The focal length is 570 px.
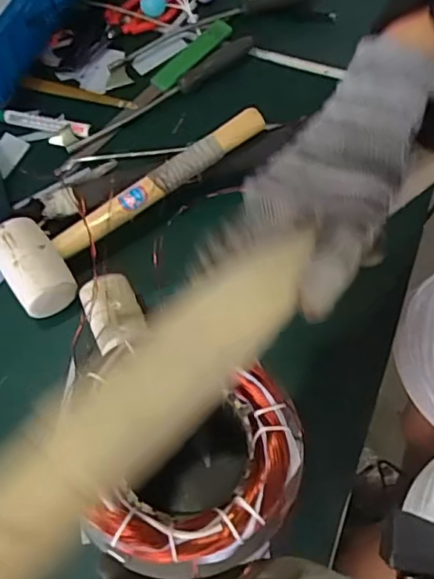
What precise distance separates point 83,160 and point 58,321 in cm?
18.1

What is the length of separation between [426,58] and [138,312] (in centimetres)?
30.9

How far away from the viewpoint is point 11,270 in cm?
52.1

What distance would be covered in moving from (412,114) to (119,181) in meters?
0.34

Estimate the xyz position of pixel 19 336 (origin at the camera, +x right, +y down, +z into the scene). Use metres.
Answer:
(-0.189, 0.045, 0.541)

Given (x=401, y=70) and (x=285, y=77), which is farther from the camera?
(x=285, y=77)

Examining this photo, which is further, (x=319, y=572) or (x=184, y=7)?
(x=184, y=7)

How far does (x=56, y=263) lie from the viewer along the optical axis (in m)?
0.52

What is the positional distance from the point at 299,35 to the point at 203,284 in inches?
20.46

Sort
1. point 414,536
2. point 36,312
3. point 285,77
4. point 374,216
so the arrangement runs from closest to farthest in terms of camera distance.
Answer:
point 374,216, point 414,536, point 36,312, point 285,77

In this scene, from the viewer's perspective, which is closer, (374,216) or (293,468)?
(374,216)

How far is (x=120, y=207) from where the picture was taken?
21.74 inches

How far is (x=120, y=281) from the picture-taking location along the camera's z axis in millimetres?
513

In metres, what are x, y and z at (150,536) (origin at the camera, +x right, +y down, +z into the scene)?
(-0.037, 0.136, 0.307)

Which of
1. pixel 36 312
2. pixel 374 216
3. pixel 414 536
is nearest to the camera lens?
pixel 374 216

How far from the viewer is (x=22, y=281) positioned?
0.51 metres

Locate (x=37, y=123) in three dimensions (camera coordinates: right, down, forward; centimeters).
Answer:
(-20.0, -18.4, 63.5)

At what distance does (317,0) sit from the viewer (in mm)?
708

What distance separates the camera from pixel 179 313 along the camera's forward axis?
27.4cm

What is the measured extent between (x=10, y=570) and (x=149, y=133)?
0.50 m

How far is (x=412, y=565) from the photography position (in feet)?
0.98

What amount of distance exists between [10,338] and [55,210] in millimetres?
133

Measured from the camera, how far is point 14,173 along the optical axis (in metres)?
0.61
